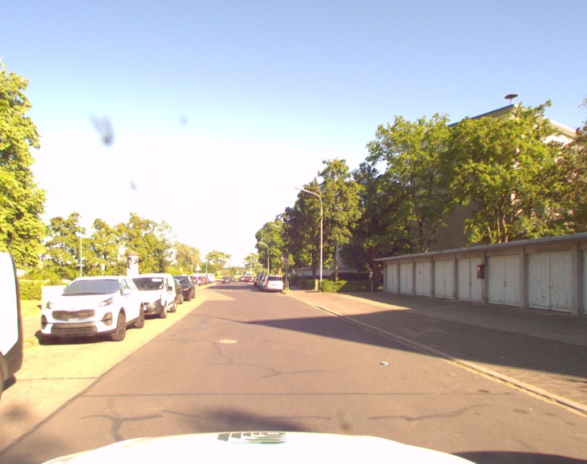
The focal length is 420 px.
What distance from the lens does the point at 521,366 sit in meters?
7.38

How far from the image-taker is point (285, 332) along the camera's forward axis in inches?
443

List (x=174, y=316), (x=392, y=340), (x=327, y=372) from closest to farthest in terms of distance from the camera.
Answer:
(x=327, y=372) → (x=392, y=340) → (x=174, y=316)

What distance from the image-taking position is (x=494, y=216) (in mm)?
35961

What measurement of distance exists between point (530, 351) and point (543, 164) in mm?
27619

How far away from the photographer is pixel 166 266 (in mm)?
61411

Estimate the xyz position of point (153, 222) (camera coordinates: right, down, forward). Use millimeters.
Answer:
(-21711, -1533, 62953)

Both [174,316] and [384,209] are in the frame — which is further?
[384,209]

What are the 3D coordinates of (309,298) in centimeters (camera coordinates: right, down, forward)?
(104, 462, 2930)

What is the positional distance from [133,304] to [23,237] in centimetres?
1700

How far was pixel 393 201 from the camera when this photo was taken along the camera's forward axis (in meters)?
41.5

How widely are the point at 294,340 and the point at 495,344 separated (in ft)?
14.3

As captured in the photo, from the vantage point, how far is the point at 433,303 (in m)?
23.1

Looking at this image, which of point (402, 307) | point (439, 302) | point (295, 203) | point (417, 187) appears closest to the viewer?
point (402, 307)

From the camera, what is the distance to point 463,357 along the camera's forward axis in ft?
26.9

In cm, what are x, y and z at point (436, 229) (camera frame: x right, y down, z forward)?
(1268, -5, 3968)

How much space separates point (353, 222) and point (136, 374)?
33.3 meters

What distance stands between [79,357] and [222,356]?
2794 mm

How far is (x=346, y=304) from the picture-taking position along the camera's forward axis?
22.9 meters

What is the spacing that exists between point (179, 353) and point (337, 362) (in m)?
3.10

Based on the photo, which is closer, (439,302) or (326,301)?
(439,302)

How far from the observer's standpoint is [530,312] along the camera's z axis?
56.3 ft

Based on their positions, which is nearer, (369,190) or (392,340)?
(392,340)
